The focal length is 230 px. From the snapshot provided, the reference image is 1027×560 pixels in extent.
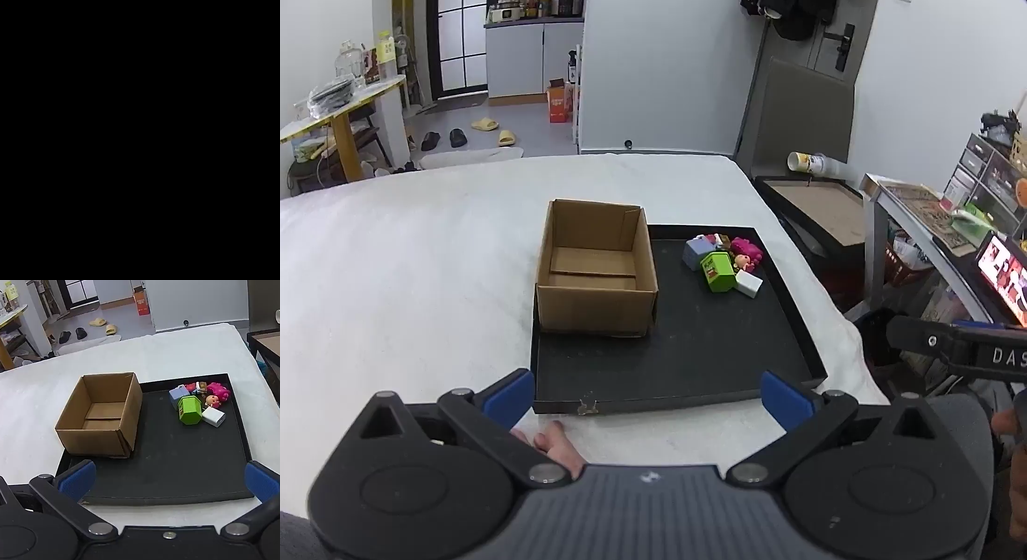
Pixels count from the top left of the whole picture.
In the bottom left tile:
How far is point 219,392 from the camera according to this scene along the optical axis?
56.3 cm

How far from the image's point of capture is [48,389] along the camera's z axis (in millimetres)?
871

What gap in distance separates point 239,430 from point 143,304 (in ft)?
7.44

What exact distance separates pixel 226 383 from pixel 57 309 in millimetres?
3611

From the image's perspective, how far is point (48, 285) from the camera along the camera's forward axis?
305.9cm

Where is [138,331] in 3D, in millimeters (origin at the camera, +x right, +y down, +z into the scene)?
(-26, -854, 2150)

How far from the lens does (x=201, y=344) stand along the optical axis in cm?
81.1

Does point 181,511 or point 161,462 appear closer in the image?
point 181,511

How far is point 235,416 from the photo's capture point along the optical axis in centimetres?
53.6

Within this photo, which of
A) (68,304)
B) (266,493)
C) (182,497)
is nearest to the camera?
(266,493)

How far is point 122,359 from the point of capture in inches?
34.57

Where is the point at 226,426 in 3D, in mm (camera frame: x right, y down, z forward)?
(204, 16, 524)

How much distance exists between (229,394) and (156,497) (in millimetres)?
332

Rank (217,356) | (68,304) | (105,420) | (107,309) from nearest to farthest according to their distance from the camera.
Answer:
(105,420)
(217,356)
(107,309)
(68,304)

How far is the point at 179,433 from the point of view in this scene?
0.55m

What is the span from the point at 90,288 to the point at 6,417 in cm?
317.1

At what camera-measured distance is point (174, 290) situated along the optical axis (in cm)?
167.1

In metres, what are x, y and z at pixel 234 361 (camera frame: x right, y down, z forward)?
(0.302, -0.190, 0.688)

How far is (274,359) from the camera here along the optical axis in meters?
0.66

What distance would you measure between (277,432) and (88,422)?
48.3cm

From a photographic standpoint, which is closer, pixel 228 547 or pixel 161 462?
pixel 228 547

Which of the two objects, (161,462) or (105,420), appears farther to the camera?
(105,420)

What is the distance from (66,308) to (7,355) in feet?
8.31
